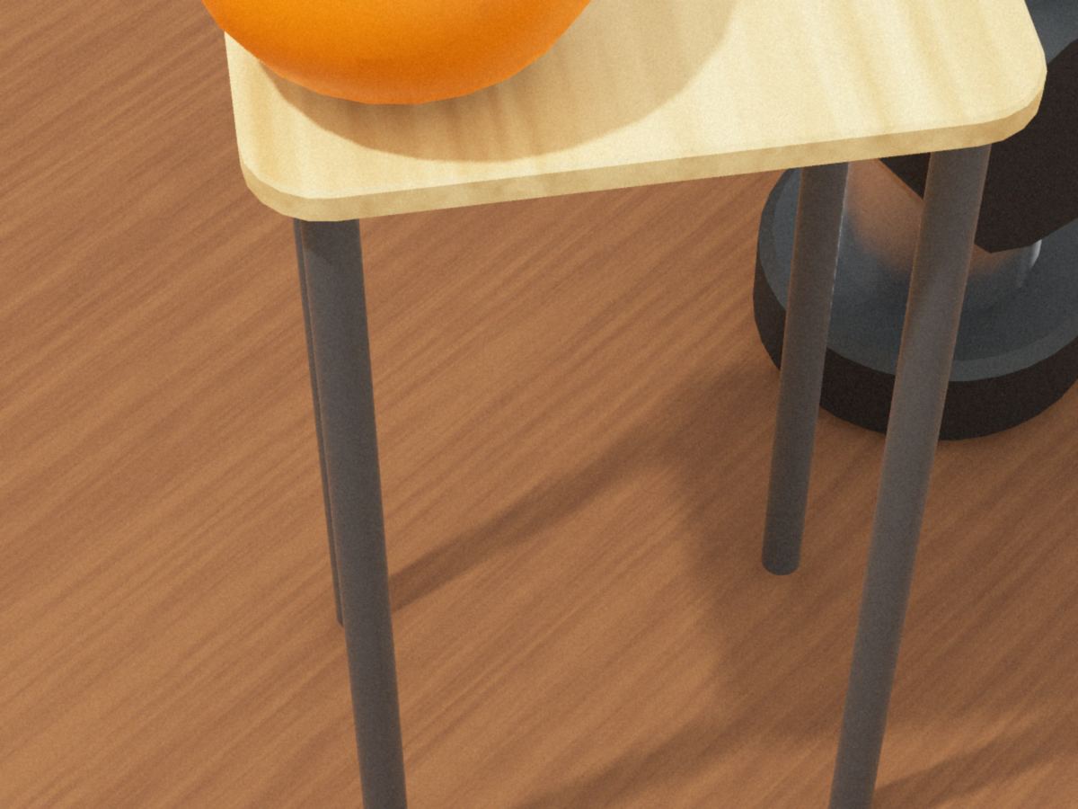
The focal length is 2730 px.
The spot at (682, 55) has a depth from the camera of 499 mm.
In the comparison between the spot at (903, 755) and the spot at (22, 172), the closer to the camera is the spot at (903, 755).
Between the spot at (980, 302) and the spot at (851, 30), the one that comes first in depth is the spot at (851, 30).
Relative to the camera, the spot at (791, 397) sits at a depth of 693 mm.
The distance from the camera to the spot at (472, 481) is 775 mm.
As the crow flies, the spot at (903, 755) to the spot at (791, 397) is 102 mm.
